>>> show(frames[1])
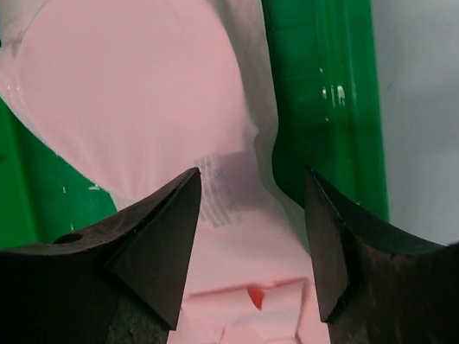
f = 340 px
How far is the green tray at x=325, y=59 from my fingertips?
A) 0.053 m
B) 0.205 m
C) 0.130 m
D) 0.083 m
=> D
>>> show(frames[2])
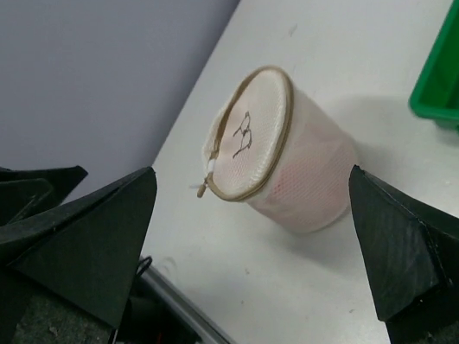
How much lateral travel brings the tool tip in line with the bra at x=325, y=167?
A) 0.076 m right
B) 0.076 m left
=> A
